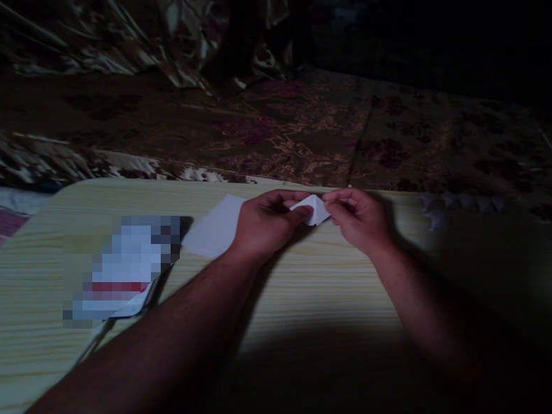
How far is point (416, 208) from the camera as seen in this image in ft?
1.11

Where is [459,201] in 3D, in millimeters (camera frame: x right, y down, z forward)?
(327, -16, 336)

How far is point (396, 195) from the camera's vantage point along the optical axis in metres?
0.36

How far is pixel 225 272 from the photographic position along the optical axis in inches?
10.02

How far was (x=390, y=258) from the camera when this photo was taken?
0.24m

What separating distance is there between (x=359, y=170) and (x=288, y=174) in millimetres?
220

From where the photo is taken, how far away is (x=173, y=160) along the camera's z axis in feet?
2.43

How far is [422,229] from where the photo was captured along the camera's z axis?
0.31 meters

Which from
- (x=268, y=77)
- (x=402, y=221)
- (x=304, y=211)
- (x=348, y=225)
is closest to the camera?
(x=348, y=225)

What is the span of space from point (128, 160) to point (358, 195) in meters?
0.73

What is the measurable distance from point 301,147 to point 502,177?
694mm

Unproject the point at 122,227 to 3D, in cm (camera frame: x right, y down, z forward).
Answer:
(-17.8, 3.3, 33.2)

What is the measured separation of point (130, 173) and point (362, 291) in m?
0.86

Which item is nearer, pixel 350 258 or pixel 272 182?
pixel 350 258

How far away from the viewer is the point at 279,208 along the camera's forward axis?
0.31 metres

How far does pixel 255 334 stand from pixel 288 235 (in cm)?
14.8

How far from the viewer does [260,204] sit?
0.938ft

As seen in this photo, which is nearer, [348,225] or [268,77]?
[348,225]

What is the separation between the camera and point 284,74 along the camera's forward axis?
3.303 ft

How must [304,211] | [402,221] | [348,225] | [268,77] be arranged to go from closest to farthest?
[348,225]
[304,211]
[402,221]
[268,77]

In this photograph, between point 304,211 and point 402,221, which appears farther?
point 402,221

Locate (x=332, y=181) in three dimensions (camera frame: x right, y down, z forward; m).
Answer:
(0.162, -0.099, 0.635)

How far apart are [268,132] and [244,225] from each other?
0.64 meters
